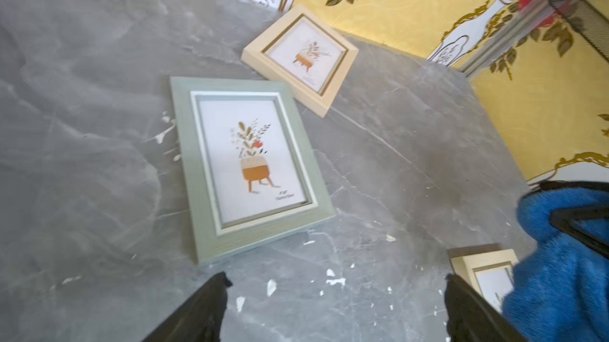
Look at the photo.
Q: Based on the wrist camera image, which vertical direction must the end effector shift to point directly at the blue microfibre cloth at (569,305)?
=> Down
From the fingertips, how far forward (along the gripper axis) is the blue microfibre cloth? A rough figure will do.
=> 5 cm
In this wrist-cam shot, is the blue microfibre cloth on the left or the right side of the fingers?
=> Right
